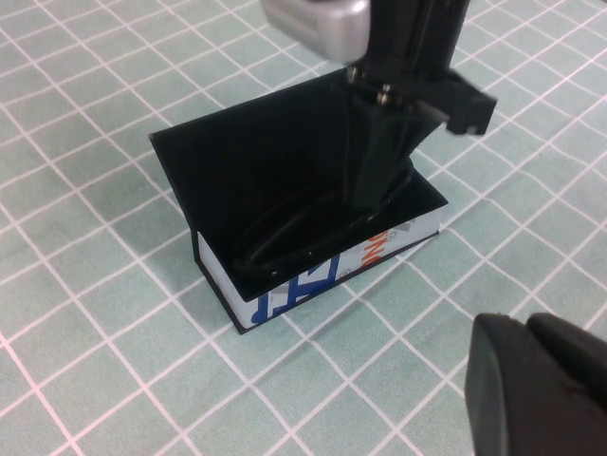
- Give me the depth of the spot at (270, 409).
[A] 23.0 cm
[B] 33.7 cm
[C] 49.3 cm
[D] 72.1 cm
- B
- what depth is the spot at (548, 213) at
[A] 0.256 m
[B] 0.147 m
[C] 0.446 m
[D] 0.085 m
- C
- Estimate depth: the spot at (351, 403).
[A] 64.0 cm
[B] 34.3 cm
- B
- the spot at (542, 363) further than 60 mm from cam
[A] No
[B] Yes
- B
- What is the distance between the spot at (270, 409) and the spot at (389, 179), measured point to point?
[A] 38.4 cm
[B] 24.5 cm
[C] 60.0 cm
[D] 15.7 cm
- D
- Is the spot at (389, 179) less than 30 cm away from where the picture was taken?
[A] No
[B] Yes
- A
